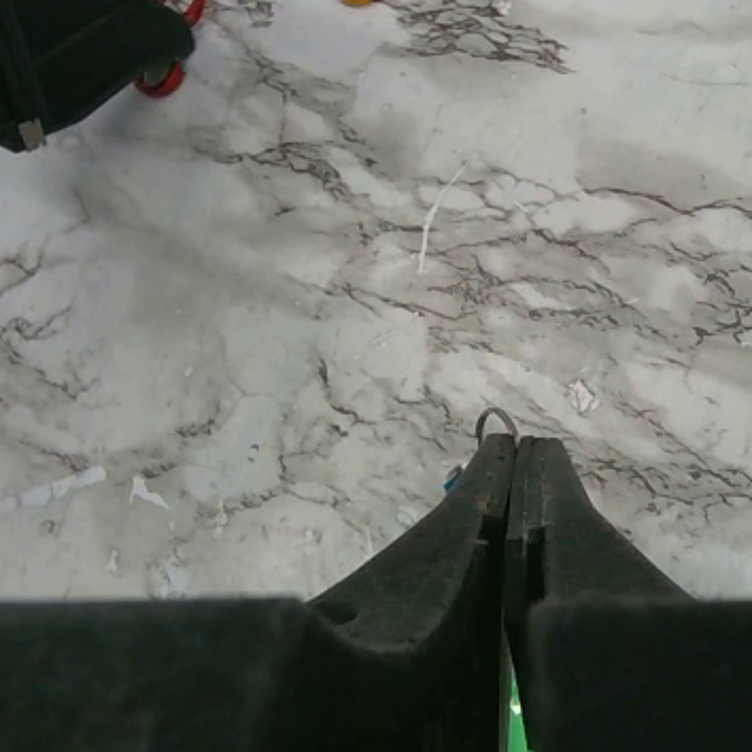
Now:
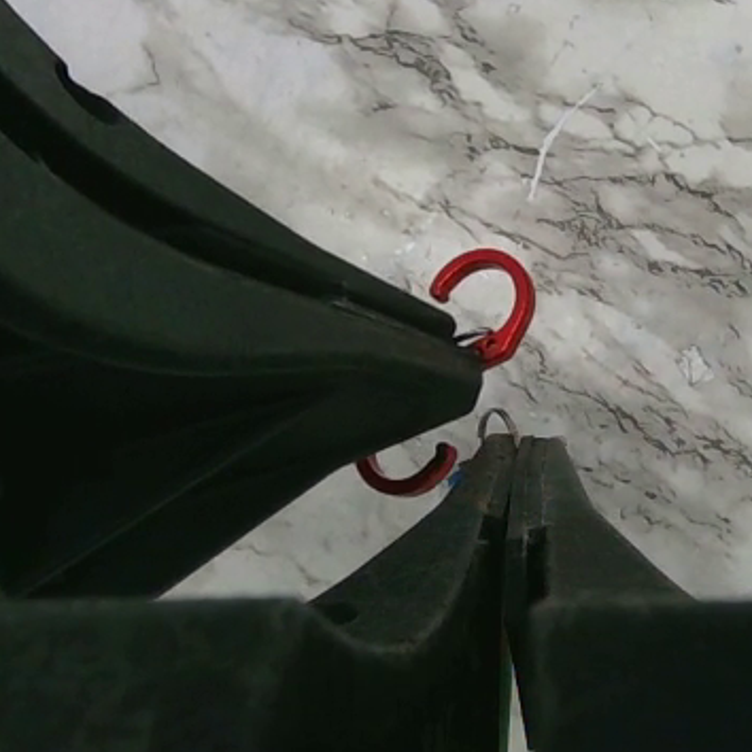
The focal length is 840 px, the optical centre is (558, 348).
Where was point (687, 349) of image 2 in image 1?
[572, 383]
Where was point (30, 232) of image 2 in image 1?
moved
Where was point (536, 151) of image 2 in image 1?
[420, 229]
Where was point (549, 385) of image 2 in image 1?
[455, 434]
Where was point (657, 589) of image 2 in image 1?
on the gripper
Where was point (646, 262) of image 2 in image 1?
[527, 311]
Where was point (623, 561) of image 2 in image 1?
on the gripper
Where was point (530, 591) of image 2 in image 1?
on the gripper
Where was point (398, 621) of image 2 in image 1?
on the gripper
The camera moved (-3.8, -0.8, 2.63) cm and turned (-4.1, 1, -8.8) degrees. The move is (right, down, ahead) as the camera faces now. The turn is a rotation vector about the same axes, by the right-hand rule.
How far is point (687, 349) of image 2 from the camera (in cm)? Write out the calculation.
In image 1: (572, 383)
Lens distortion: small
Corrected for the turn = (572, 383) rotated by (4.1, -1, 8.8) degrees = (556, 324)
Disparity in x = 556 − 687 = -131 px
Pixels from centre = 556 − 558 = -2 px
Depth = (focal length × move right − pixels from centre × move ahead) / disparity = (840 × (-3.8) − (-2) × 2.63) / (-131) = (-3192 − (-5.26)) / (-131) = -3186.74 / (-131) = 24.3 cm
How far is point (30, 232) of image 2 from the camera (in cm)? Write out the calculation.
In image 1: it moved, so can't triangulate
Estimated depth ≈ 6.9 cm
